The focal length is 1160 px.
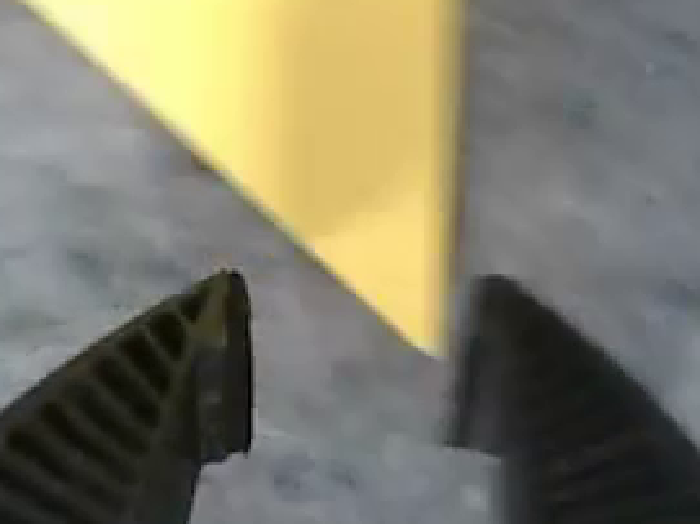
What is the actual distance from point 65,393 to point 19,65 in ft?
0.158

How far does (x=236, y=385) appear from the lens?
0.121 metres

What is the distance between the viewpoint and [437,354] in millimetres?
155

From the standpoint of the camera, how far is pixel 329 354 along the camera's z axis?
0.156 meters

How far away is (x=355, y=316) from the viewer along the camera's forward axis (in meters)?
0.153

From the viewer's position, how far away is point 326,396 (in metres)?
0.159

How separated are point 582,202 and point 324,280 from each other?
3.4cm

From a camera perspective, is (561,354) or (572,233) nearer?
(561,354)

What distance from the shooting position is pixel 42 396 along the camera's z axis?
10.6 centimetres

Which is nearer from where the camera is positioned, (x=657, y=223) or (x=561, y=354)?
(x=561, y=354)

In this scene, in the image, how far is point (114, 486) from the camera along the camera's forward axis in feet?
0.324

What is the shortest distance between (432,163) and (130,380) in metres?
0.047

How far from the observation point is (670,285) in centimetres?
15.1

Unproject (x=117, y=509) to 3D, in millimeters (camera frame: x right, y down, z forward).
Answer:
(-19, 20, 96)

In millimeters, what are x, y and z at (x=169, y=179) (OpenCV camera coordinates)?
(-22, -10, 144)

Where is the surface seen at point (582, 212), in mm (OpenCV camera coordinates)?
(29, -6, 146)

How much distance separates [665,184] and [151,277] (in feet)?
0.216

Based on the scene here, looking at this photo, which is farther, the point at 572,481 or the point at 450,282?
the point at 450,282

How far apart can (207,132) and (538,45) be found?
0.040 metres

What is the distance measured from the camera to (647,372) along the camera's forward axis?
15.7 cm
